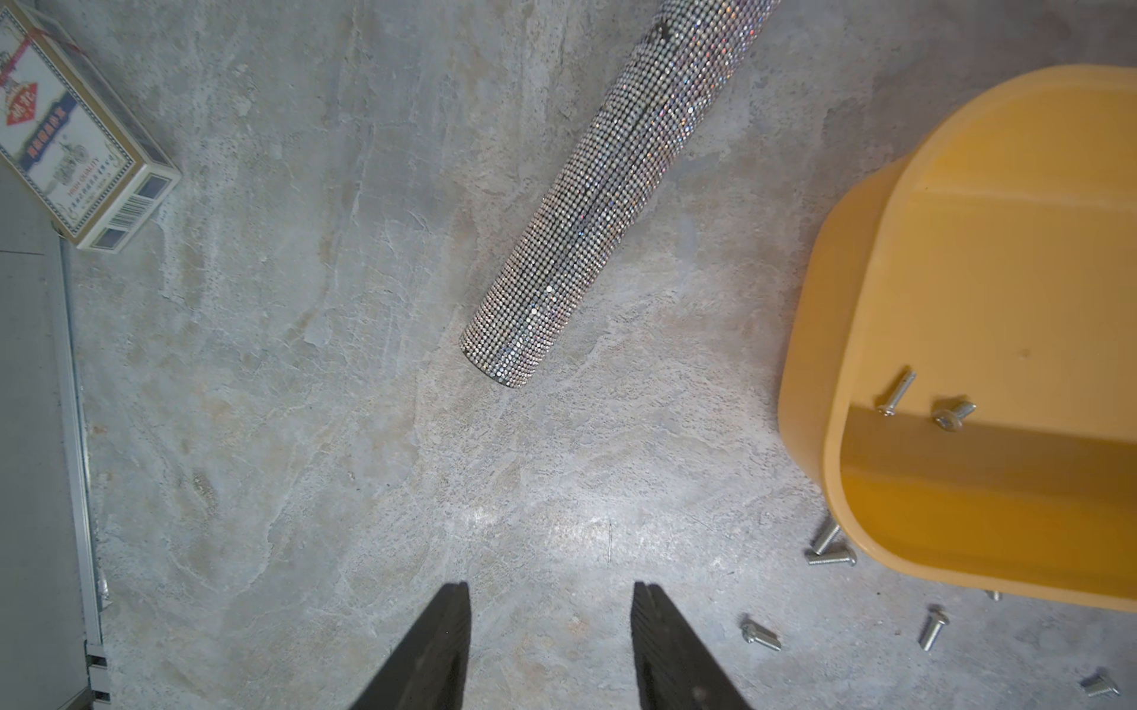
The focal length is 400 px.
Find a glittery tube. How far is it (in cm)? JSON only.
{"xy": [681, 65], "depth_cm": 14.8}
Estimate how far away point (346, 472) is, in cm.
23.0
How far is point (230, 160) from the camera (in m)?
0.204
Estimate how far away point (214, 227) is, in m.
0.210
